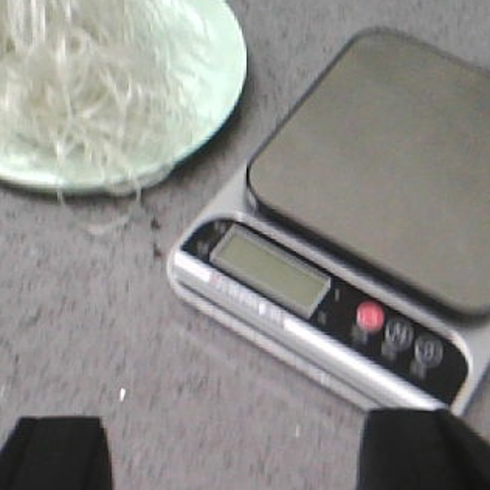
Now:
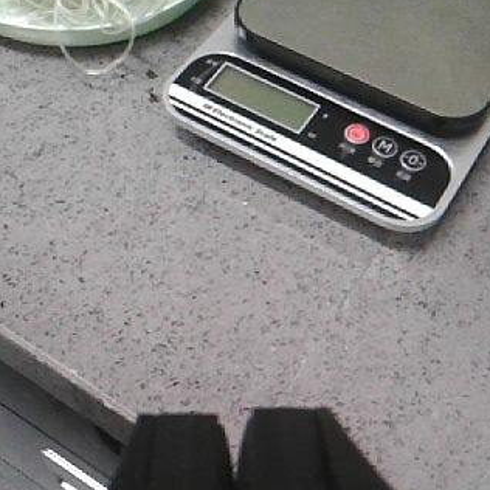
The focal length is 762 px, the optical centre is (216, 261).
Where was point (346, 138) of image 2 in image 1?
[358, 324]
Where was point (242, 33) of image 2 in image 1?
[252, 200]
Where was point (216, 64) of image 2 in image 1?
[224, 229]
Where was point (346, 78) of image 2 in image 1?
[359, 255]
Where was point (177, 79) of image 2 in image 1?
[183, 245]
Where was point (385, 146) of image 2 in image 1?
[399, 334]
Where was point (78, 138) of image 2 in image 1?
[77, 302]
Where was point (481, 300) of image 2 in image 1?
out of view
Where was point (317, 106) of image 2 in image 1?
[328, 282]
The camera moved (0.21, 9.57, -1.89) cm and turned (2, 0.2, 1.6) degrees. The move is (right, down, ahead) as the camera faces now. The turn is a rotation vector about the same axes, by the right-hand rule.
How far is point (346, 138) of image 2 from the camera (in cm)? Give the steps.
In image 1: (358, 324)
Lens distortion: small
With the camera's turn undone = (358, 324) rotated by (-2, -0.2, -1.6) degrees = (358, 347)
Parallax in y = 347 - 138 = 209 px
Pixels from centre = 347 - 261 = 86 px
Depth = (focal length × move down - pixels from centre × move ahead) / parallax = (762 × 9.57 - 86 × (-1.89)) / 209 = (7292.34 - (-162.54)) / 209 = 7454.88 / 209 = 35.7 cm
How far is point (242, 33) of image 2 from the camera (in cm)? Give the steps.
In image 1: (252, 200)
Lens distortion: small
With the camera's turn undone = (252, 200) rotated by (-2, -0.2, -1.6) degrees = (248, 226)
Parallax in y = 226 - 33 = 193 px
Pixels from centre = 226 - 261 = -35 px
Depth = (focal length × move down - pixels from centre × move ahead) / parallax = (762 × 9.57 - (-35) × (-1.89)) / 193 = (7292.34 - 66.15) / 193 = 7226.19 / 193 = 37.4 cm
